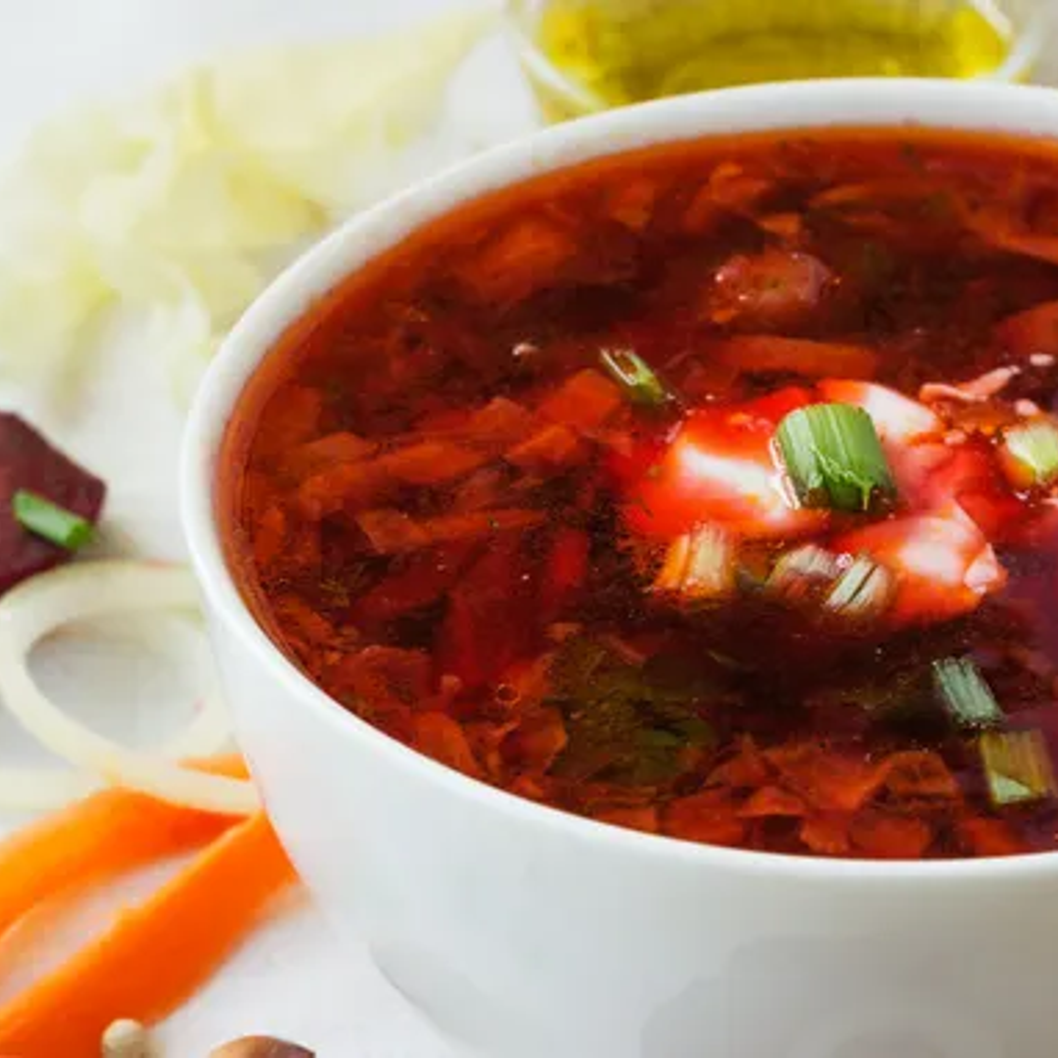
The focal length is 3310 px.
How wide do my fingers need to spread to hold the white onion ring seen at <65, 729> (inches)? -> 1.2 inches
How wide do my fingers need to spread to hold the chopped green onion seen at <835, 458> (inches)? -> 0.4 inches
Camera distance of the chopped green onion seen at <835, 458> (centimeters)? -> 29.6 centimeters
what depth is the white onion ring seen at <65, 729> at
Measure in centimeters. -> 34.8 centimeters
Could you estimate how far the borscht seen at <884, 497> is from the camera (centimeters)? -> 29.6 centimeters
